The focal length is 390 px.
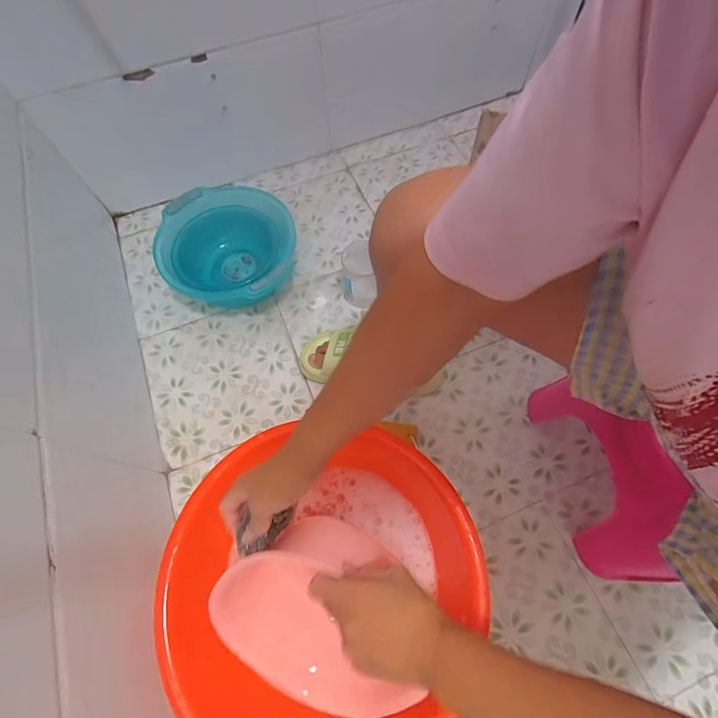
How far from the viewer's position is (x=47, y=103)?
2.840 ft

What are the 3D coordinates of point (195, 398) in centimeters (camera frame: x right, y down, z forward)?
(-32.8, 7.9, 78.7)

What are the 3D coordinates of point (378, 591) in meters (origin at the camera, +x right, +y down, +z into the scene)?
(0.017, 0.195, 0.329)

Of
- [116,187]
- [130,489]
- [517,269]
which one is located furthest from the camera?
[116,187]

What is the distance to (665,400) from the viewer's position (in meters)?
0.249

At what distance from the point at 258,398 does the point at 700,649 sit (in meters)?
0.826

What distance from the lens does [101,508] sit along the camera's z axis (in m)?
0.646

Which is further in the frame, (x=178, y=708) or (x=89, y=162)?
(x=89, y=162)

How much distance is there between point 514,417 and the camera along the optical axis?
751mm

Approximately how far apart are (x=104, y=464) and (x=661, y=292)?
792 mm

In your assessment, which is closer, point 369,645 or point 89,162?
point 369,645

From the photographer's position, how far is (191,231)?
0.904m

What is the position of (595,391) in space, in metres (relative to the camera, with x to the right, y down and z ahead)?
(0.255, 0.035, 0.423)

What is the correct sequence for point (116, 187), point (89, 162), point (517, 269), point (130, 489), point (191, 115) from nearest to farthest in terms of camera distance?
1. point (517, 269)
2. point (130, 489)
3. point (191, 115)
4. point (89, 162)
5. point (116, 187)

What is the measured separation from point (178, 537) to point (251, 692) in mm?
189

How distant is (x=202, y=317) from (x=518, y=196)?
0.794 meters

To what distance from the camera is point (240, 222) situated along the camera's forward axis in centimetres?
94.5

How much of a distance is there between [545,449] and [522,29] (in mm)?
1037

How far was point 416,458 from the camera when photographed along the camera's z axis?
0.499m

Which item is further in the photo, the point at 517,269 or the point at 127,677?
the point at 127,677

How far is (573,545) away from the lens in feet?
2.163

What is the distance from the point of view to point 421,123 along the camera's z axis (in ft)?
3.731

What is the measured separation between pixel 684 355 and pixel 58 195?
1.166m
